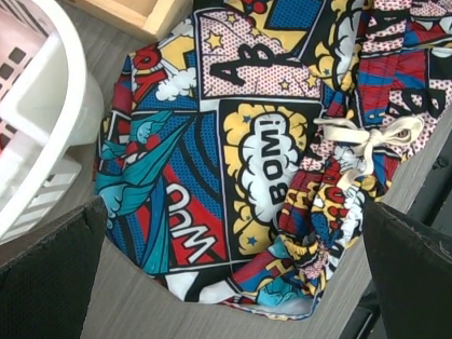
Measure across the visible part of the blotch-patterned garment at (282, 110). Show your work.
Real size ≈ 28.4 cm
Edge pixels: (170, 34), (390, 183)
Size in pixels = sqrt((390 - 170)^2 + (183 - 34)^2) = 266 px
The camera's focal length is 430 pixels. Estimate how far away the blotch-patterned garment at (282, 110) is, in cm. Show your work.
Distance = focal length * real size / size in pixels = 430 * 28.4 / 266 = 45.9 cm
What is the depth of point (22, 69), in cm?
47.2
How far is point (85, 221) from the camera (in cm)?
12.8
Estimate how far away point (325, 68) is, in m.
0.466
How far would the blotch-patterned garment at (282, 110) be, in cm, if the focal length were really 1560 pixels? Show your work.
Distance = focal length * real size / size in pixels = 1560 * 28.4 / 266 = 166.6 cm
